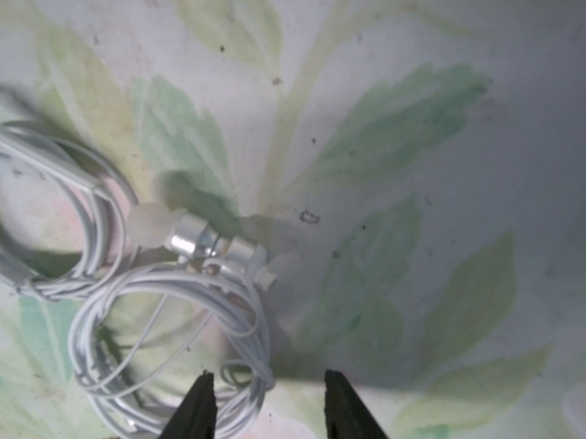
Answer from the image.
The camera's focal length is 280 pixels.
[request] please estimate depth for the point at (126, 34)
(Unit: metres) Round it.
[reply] About 0.07m from the camera.
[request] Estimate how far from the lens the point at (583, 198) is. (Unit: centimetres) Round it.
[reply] 8cm from the camera.
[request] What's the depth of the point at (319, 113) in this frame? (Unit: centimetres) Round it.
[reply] Roughly 8cm.
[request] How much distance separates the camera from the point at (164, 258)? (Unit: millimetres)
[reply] The camera is 87mm from the point at (164, 258).
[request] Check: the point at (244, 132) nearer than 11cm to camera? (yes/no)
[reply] yes
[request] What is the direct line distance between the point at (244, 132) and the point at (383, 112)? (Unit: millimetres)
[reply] Straight line: 37mm.
